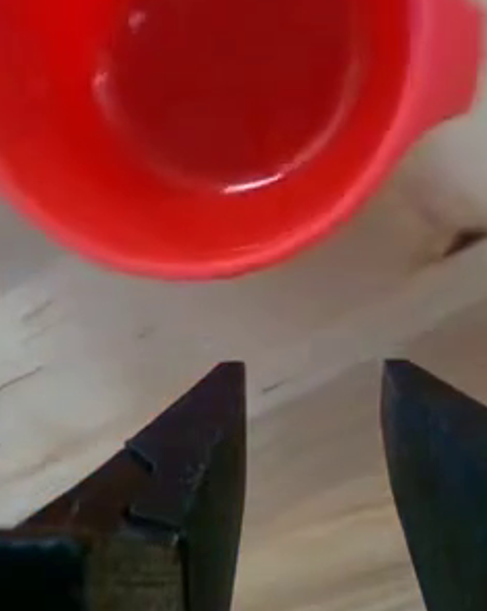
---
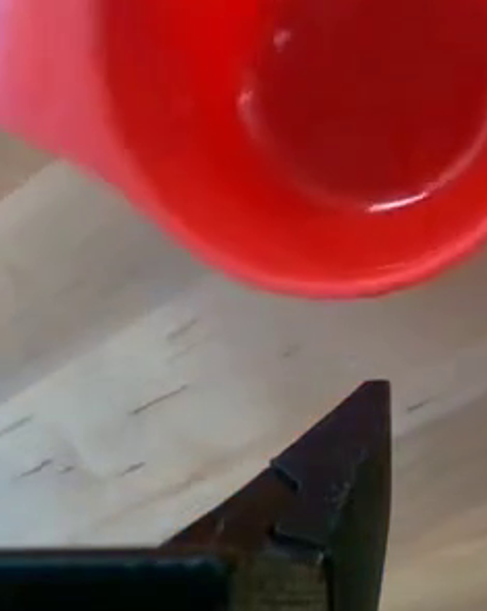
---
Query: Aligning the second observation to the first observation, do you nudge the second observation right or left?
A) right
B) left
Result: B) left
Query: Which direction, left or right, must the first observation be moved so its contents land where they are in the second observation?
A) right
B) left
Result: A) right
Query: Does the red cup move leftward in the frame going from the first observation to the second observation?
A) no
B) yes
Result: A) no
